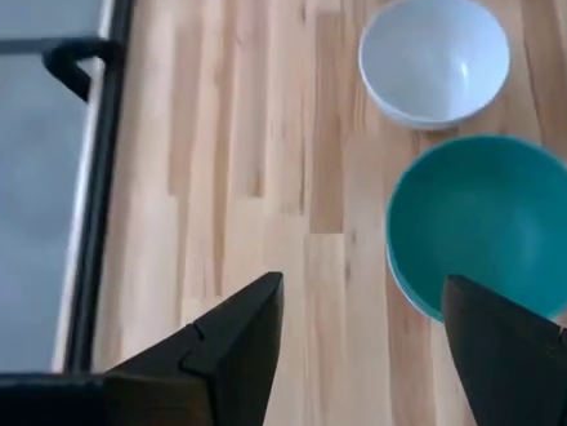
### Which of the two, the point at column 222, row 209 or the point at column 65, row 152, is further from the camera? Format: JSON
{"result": "point at column 65, row 152"}

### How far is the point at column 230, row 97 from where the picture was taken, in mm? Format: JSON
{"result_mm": 535}

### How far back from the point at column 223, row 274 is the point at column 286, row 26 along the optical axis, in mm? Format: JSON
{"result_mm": 73}

